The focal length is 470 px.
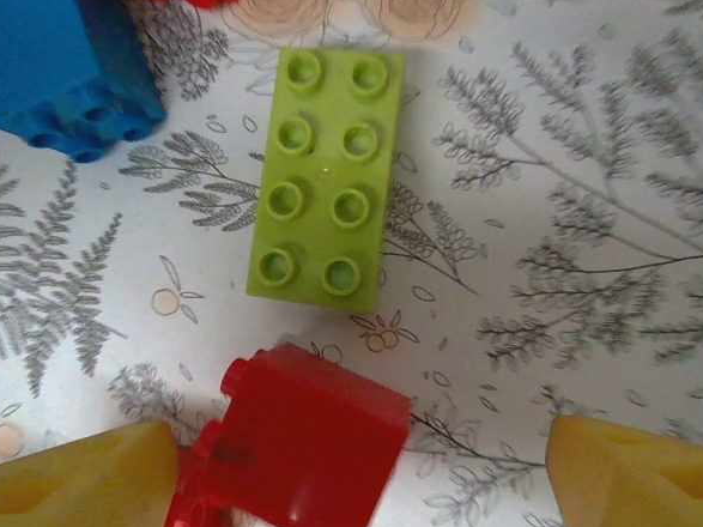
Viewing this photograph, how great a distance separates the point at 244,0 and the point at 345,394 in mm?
118

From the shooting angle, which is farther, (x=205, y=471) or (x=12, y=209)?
(x=12, y=209)

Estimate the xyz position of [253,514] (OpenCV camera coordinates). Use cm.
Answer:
(-2.1, 5.5, 10.1)

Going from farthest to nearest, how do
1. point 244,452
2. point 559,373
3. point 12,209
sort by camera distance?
point 12,209, point 559,373, point 244,452

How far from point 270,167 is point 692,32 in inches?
4.64

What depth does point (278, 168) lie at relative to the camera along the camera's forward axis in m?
0.116

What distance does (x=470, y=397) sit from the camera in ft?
0.413

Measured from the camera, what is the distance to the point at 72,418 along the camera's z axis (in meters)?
0.141

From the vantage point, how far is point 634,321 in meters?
0.121

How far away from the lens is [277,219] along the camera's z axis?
0.116m

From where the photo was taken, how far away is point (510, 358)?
0.125m

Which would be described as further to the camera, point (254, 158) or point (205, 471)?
point (254, 158)

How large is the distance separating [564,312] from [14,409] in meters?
0.165

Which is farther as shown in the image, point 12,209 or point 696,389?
point 12,209

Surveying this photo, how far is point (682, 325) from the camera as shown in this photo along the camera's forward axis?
0.120 m

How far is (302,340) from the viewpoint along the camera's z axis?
133 millimetres

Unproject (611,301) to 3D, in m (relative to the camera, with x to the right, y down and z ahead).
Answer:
(0.069, 0.010, 0.122)

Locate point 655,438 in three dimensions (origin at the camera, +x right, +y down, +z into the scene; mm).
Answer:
(51, 30, 77)

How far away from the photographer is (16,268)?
14.6 cm

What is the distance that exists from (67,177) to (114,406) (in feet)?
0.236

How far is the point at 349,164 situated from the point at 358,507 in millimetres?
77

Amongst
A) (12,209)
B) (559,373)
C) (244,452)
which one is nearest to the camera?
(244,452)

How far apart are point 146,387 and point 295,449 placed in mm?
61
